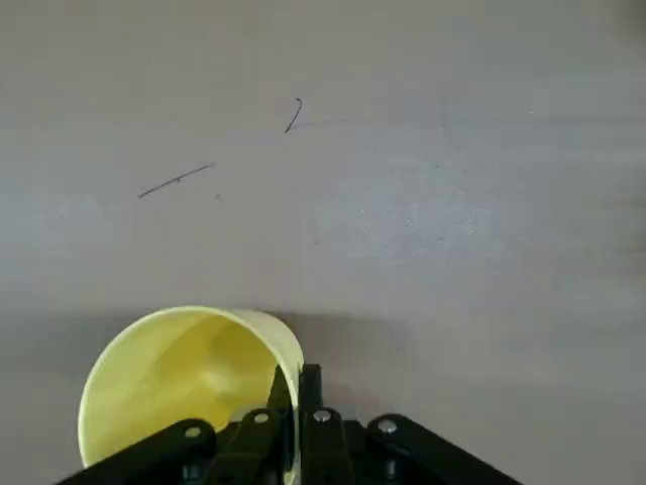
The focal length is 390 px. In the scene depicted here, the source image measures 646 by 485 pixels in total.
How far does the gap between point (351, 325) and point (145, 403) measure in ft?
0.337

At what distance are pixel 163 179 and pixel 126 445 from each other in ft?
0.432

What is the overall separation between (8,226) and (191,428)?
0.187m

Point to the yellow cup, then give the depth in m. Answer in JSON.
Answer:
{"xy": [187, 383], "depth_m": 0.184}

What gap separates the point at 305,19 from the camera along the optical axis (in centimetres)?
22.0

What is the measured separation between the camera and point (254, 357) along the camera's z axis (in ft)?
0.663

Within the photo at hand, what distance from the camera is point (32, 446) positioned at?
207mm

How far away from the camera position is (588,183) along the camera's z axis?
211 mm

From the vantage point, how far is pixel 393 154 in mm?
214

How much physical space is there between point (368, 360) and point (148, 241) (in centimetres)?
13.5

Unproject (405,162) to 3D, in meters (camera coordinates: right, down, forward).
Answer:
(0.044, -0.045, 0.213)

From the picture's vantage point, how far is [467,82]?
0.707 ft

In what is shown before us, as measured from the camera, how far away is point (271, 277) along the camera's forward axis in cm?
21.0

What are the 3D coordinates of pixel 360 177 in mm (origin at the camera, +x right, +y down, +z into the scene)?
(20, -36, 213)

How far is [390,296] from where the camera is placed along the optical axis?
209mm
